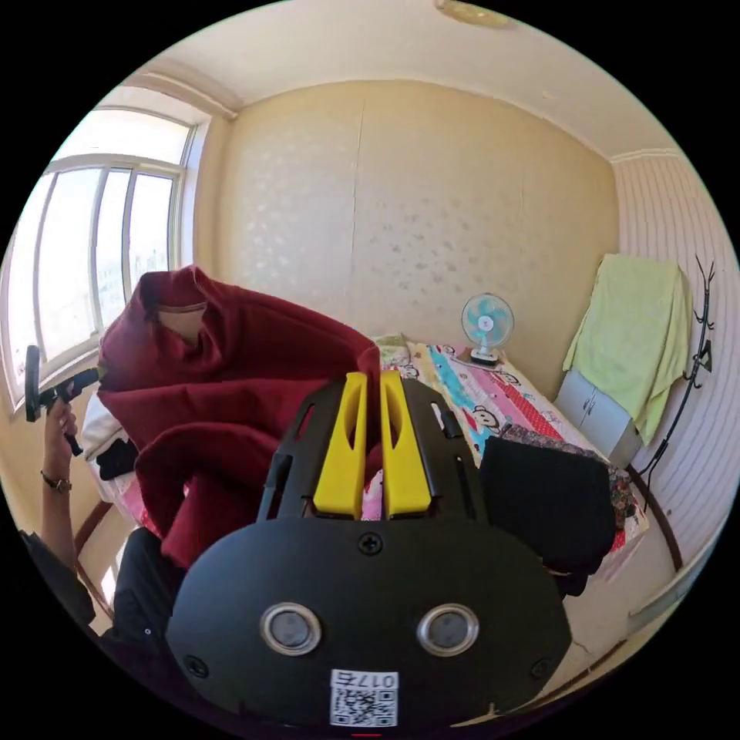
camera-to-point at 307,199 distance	1.96 m
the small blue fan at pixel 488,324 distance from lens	2.02 m
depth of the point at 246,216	2.07 m
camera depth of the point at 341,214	2.04 m
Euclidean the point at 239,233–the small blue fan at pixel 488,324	3.25 m
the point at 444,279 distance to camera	2.25 m
